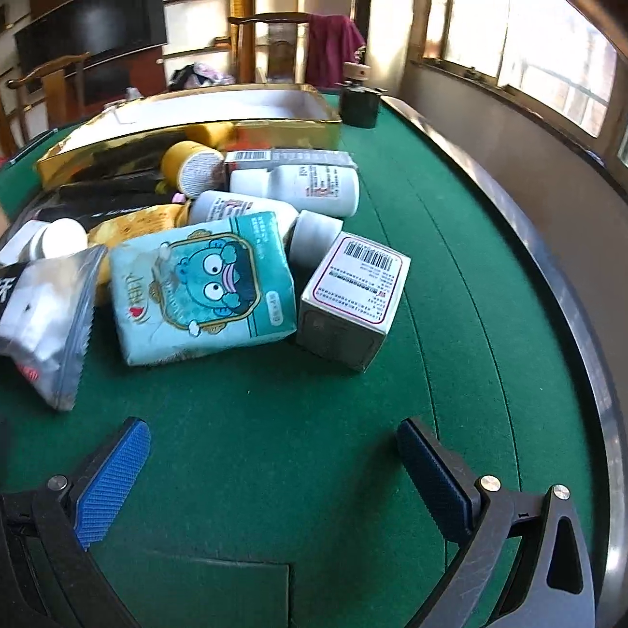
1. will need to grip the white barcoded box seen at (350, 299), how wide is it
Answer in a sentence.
Width-wise, the white barcoded box seen at (350, 299) comes in at 1.4 inches.
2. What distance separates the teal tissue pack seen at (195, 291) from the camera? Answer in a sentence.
The teal tissue pack seen at (195, 291) has a depth from the camera of 4.6 inches.
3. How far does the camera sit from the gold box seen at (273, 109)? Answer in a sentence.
The camera depth at the gold box seen at (273, 109) is 13.4 inches.
